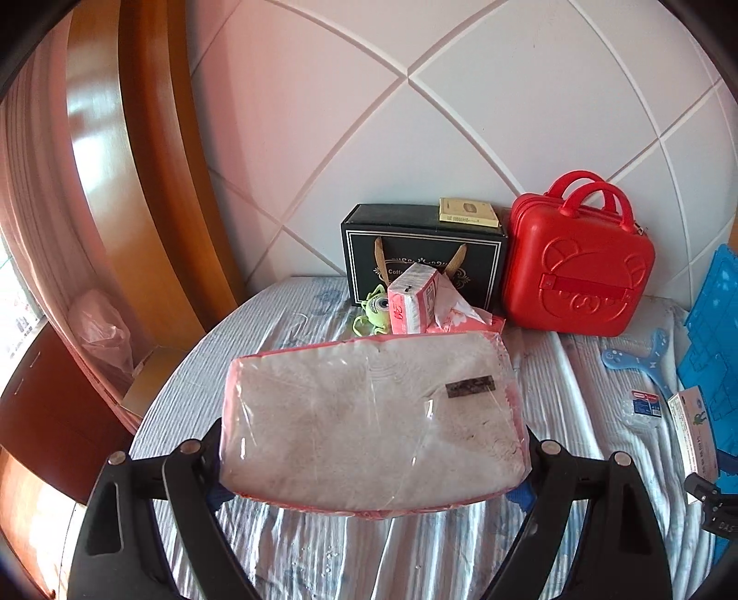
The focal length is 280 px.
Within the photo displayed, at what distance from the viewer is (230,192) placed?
57.2 cm

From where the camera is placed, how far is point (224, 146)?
496 mm

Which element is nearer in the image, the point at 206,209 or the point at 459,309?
the point at 459,309

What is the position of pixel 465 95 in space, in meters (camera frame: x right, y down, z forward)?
(0.174, -0.391, 0.376)

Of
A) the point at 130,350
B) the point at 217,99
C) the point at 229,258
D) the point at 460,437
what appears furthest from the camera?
the point at 130,350

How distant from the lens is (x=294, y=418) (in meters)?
0.08

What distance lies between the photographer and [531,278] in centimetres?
40.3

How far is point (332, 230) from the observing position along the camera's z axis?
61.0cm

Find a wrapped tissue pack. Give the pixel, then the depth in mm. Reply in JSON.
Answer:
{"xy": [369, 416], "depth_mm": 79}

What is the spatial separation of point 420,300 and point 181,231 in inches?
21.32

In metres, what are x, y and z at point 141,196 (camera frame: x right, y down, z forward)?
(-0.494, -0.252, 0.430)

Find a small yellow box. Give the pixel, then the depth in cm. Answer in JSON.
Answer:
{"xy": [468, 211], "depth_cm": 44.3}

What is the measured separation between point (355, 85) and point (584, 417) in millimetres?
687

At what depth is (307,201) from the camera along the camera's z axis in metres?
0.57

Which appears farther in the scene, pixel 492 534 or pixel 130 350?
pixel 130 350

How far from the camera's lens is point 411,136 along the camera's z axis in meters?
0.45

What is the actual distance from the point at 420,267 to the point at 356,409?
1.311 feet

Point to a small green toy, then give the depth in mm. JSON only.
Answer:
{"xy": [376, 312], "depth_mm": 501}

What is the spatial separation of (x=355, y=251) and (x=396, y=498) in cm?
45.8

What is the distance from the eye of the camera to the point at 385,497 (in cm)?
6.5
